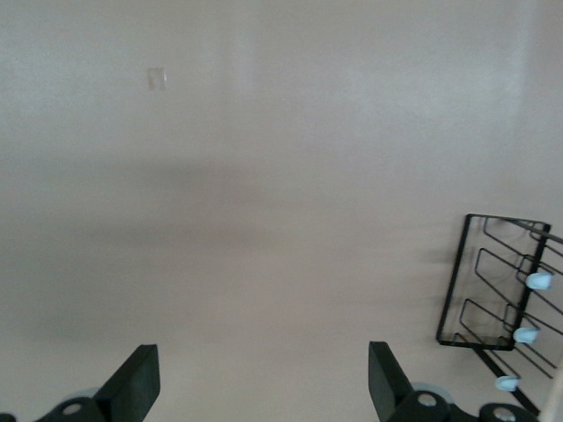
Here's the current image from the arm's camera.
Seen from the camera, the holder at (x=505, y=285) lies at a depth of 0.563 m.
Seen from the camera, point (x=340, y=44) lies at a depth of 0.483 m.
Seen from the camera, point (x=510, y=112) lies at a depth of 0.503 m.
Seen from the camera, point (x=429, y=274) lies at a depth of 0.565 m.
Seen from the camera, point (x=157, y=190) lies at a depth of 0.533 m.
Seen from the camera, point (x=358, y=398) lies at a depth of 0.623 m.
